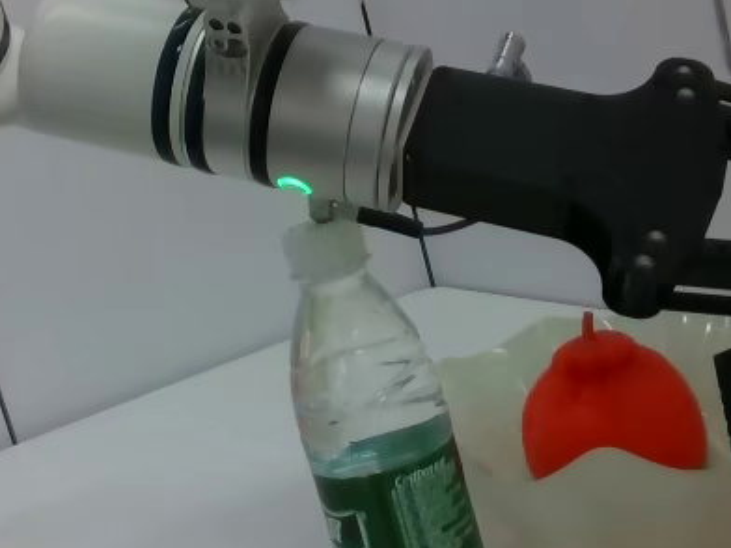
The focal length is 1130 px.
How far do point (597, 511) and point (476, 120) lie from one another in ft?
0.655

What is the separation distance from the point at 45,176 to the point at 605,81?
438 millimetres

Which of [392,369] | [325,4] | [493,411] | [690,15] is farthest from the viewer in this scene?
[325,4]

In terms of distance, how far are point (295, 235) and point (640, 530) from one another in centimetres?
19.4

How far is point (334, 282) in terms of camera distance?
0.429 m

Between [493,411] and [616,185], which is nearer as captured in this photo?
[616,185]

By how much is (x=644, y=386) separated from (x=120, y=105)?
28.8cm

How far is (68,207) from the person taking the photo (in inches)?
35.69

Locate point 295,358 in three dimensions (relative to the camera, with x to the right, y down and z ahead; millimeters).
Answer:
(-27, 33, 443)

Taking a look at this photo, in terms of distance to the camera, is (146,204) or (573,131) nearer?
(573,131)

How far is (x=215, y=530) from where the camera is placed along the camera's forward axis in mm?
626

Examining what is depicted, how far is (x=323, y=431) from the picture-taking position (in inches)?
16.99

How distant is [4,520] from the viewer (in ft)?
2.366

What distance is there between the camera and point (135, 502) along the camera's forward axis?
2.287 feet

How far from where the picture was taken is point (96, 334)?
926 millimetres

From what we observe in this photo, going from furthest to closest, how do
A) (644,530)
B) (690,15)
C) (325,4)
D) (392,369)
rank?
(325,4), (690,15), (644,530), (392,369)

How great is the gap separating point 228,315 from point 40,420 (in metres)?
0.180

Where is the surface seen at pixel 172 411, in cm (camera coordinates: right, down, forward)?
(-14.9, 10.6, 86.7)

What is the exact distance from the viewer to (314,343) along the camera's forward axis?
0.433 metres

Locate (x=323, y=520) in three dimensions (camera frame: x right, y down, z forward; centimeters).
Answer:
(-2.2, 13.1, 60.2)

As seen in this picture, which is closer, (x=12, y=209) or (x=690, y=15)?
(x=690, y=15)

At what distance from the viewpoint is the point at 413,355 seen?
1.420 feet

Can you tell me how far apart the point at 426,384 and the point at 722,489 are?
0.427ft
